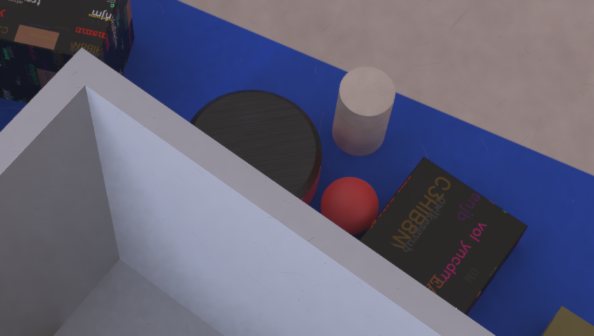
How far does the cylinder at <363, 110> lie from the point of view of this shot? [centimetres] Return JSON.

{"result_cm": 75.7}

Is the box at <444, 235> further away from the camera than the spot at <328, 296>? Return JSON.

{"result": true}

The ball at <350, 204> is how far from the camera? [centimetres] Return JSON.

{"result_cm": 75.4}

